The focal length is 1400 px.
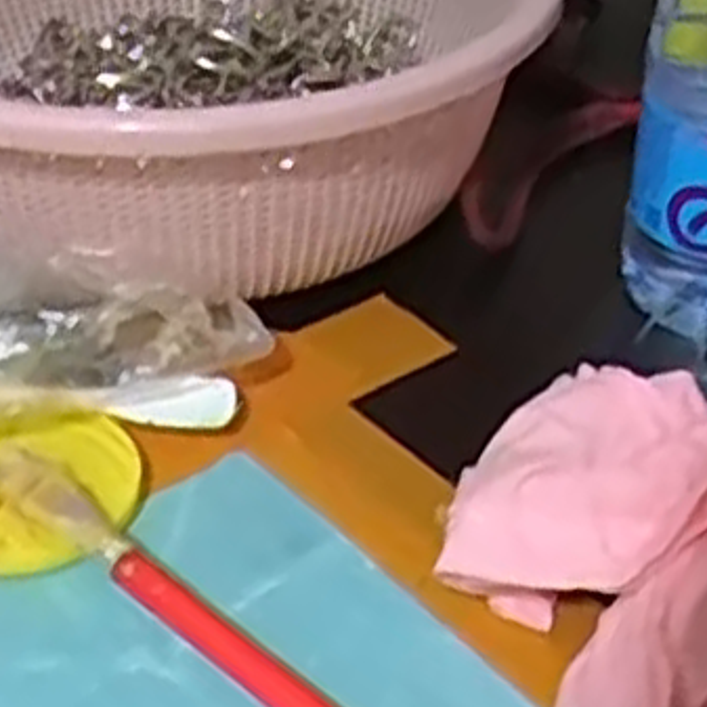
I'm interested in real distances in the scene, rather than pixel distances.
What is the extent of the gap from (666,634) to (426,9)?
14.49 inches

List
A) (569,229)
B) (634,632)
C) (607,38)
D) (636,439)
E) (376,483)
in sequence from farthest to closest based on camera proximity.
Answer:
(607,38), (569,229), (376,483), (636,439), (634,632)

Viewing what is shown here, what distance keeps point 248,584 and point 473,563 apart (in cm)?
6.9

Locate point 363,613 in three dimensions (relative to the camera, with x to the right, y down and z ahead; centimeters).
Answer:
(0.3, 7.2, 39.2)

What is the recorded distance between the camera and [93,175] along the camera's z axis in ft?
1.459

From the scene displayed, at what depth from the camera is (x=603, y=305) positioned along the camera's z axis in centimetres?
58.6

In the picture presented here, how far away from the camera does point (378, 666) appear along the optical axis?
15.00 inches

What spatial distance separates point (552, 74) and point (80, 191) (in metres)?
0.259

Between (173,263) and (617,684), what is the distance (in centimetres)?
20.6

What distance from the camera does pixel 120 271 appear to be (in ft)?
1.532

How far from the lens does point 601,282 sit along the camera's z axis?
22.92 inches

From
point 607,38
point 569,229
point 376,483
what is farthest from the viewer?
point 607,38

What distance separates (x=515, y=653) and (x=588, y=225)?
23.7cm

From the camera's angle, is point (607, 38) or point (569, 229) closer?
point (569, 229)

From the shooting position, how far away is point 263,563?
0.405 m

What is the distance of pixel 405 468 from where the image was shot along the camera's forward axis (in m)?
0.441

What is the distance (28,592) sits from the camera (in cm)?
40.0

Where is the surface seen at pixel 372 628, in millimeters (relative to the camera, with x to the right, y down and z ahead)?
(5, 76, 388)

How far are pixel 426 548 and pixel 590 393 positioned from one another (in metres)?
0.065

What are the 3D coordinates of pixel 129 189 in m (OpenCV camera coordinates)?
(-0.071, -0.052, 0.446)

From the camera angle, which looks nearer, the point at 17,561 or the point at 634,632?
the point at 634,632

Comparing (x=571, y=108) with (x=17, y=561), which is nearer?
(x=17, y=561)

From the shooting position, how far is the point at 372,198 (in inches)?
19.03
